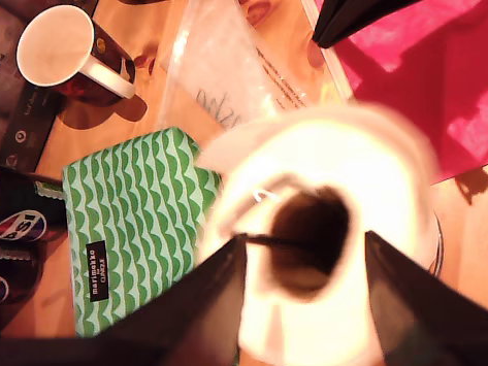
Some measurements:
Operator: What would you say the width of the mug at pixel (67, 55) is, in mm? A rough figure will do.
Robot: 73
